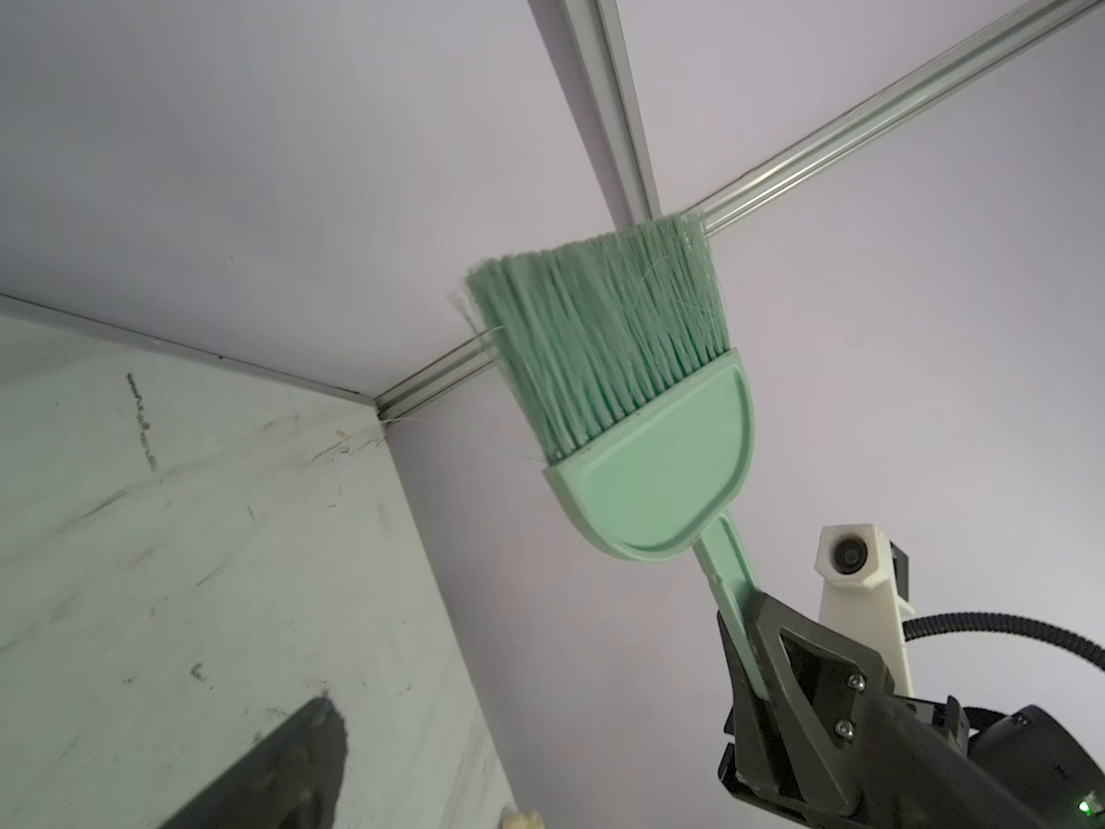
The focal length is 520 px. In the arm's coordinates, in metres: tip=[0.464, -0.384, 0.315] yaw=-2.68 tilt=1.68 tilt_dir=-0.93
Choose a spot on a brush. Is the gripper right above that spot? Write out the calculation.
Brush: pixel (626, 395)
Spot straight below the gripper: below the image
Offset right in the image ≈ -0.030 m
Offset up in the image ≈ 0.105 m
Image right, in the arm's axes = (cos(yaw), sin(yaw)) = (cos(-2.68), sin(-2.68)) = (-0.895, -0.445)
Image up, in the arm's axes = (-sin(yaw), cos(yaw)) = (0.445, -0.895)
Move = offset right × image right + offset up × image up = -0.030 × (-0.895, -0.445) + 0.105 × (0.445, -0.895) = (0.074, -0.081) m
Goal = tip + move = (0.464, -0.384) + (0.074, -0.081) = (0.538, -0.465) m
Length of the move = √(0.074² + (-0.081)²) = 0.110 m
Lined up (within 0.02 m)? 0.110 ≥ 0.02, so no
